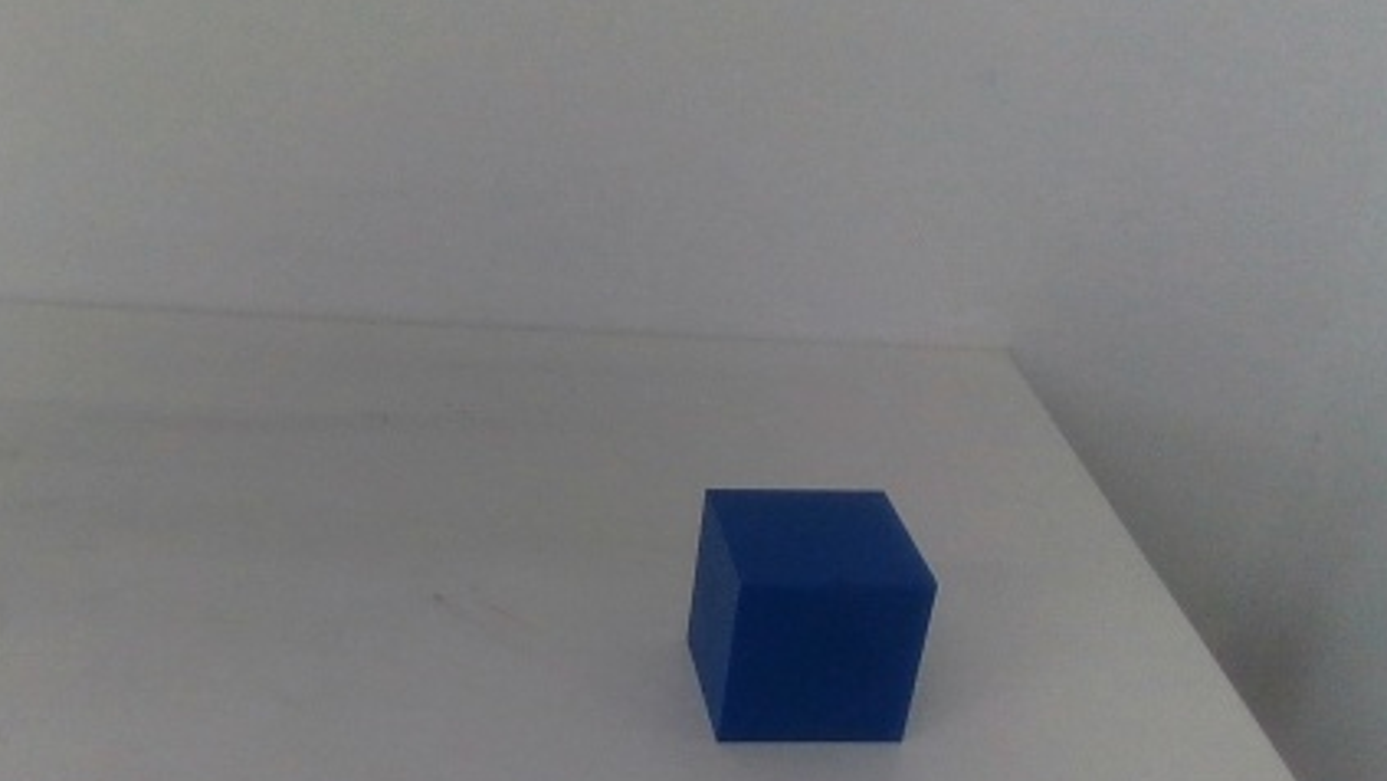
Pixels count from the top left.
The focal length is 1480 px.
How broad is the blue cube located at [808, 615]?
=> 6.5 centimeters.
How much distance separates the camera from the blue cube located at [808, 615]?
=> 38.2 centimeters.
